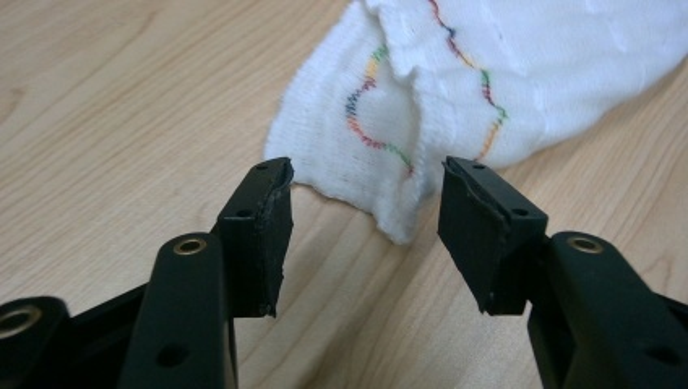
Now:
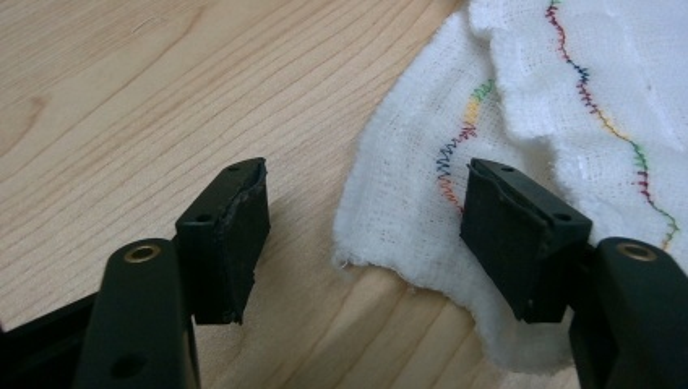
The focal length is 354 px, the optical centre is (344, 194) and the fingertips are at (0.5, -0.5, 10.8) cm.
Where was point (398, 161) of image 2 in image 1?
[316, 108]
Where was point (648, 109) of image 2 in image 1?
[499, 52]
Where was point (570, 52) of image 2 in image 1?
[442, 18]
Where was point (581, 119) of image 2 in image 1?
[448, 60]
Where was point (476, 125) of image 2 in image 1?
[375, 78]
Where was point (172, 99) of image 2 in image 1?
[133, 81]
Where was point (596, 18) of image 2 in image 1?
out of view
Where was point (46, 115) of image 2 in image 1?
[24, 102]
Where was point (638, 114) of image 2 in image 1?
[491, 54]
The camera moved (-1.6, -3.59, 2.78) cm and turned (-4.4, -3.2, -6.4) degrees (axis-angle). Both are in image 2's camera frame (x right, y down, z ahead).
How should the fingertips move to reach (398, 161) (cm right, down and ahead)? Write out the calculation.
In image 1: (316, 108)
Lens distortion: small
Without the rotation = (316, 108) rotated by (4.4, 3.2, 6.4) degrees = (347, 77)
Shift in y = 77 - 161 = -84 px
Pixels from centre = 77 - 194 = -117 px
Depth = (focal length * move down - pixels from centre * move ahead) / shift = (354 * (-3.59) - (-117) * 2.78) / (-84) = (-1270.86 - (-325.26)) / (-84) = -945.6 / (-84) = 11.3 cm
Right of the camera = (x - centre x) * depth / focal length = (398 - 344) * 11.3 / 354 = 1.7 cm
Down from the camera = (y - centre y) * depth / focal length = (161 - 194) * 11.3 / 354 = -1.1 cm
From the fingertips = (right, down, depth) - fingertips = (1.7, -1.1, 11.3) - (0.5, -0.5, 10.8) = (1.2, -0.6, 0.5) cm
Between the fingers? maybe
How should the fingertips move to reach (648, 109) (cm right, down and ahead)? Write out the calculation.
In image 1: (499, 52)
Lens distortion: small
Without the rotation = (499, 52) rotated by (4.4, 3.2, 6.4) degrees = (546, 36)
Shift in x = 546 - 648 = -102 px
Pixels from centre = 546 - 344 = 202 px
Depth = (focal length * move right - pixels from centre * move ahead) / shift = (354 * (-1.6) - 202 * 2.78) / (-102) = (-566.4 - 561.56) / (-102) = -1127.96 / (-102) = 11.1 cm
Right of the camera ≈ 9.7 cm
Down from the camera ≈ -2.7 cm
From the fingertips = (right, down, depth) - fingertips = (9.7, -2.7, 11.1) - (0.5, -0.5, 10.8) = (9.2, -2.2, 0.3) cm
Between the fingers? no
